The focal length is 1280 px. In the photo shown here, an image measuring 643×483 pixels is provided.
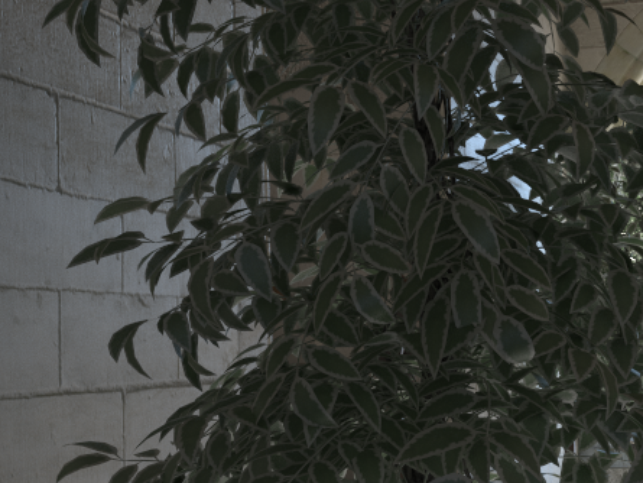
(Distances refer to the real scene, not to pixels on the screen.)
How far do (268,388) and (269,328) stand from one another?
0.07 metres

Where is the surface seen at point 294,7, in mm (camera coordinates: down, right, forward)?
(-247, -28, 1374)

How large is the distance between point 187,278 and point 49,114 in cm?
44

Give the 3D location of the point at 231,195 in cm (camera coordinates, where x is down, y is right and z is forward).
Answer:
(-5, -9, 141)

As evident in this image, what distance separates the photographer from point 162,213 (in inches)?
81.8

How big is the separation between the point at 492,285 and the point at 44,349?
0.81 meters

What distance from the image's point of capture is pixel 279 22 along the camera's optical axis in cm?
131

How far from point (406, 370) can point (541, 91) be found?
0.40m

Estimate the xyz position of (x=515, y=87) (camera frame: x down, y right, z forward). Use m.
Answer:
(-0.15, 0.18, 1.21)

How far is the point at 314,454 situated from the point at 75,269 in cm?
77

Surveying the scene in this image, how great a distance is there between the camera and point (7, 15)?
1.72 metres

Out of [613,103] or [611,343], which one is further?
[613,103]

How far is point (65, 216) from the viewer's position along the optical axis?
5.97ft

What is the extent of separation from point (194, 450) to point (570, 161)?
2.17 feet

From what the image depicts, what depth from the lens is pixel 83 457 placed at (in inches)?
56.2

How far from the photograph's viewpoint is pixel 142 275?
201cm

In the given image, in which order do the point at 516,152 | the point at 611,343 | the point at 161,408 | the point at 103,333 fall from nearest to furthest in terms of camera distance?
the point at 611,343 < the point at 516,152 < the point at 103,333 < the point at 161,408

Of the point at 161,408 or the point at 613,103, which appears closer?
the point at 613,103

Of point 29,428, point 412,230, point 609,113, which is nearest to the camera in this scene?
point 412,230

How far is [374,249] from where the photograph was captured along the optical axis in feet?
3.68

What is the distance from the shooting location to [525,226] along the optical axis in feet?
4.15

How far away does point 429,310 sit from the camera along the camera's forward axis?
112 cm

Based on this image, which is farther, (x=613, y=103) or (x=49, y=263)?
(x=49, y=263)
